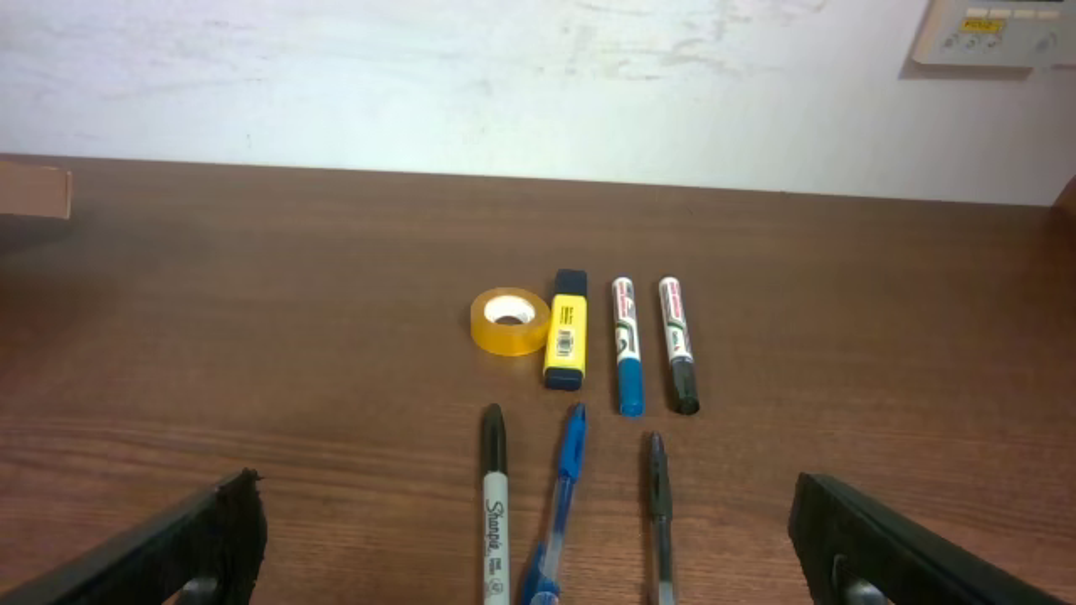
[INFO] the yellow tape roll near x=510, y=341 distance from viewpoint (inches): 14.4
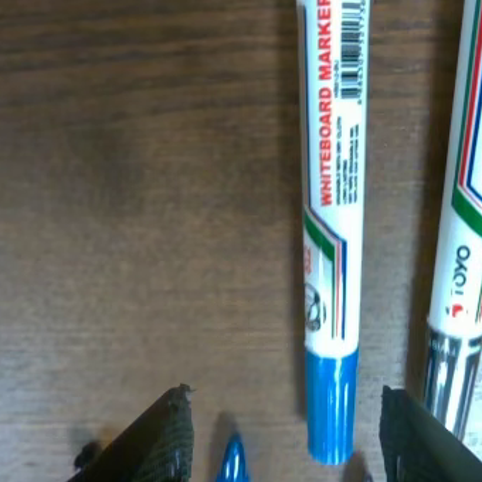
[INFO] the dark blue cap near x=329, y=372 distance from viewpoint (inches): 5.0
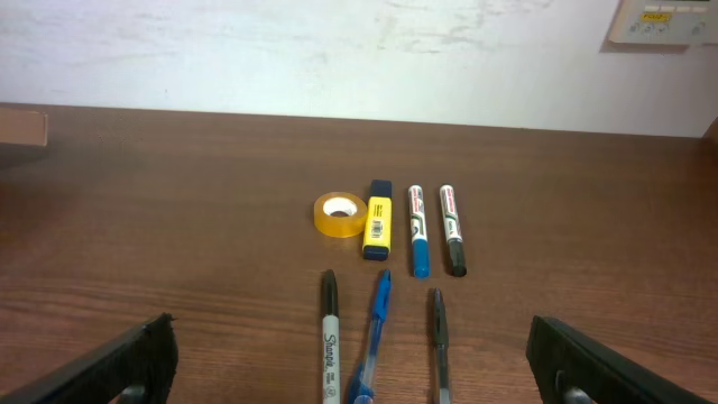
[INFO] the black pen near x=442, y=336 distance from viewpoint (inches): 10.8
